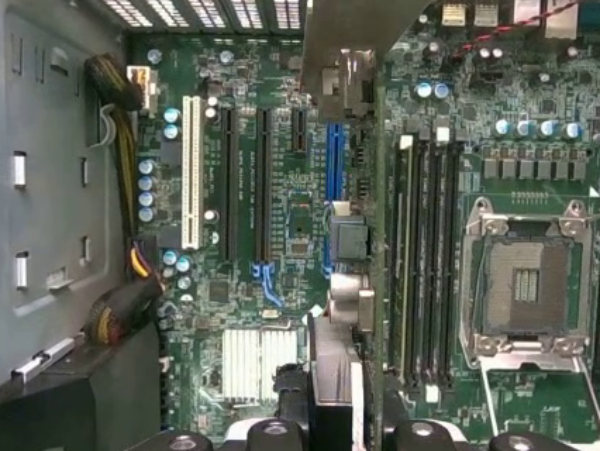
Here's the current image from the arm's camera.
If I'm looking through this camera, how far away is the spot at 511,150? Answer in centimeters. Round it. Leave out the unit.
32
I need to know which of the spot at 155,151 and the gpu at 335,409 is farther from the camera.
spot at 155,151
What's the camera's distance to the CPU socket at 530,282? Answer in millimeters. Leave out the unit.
325
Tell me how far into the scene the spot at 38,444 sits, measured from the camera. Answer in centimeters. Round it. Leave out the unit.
20
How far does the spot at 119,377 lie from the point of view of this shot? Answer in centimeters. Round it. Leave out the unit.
25
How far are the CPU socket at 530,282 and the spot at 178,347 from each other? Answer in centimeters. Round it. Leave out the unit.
21
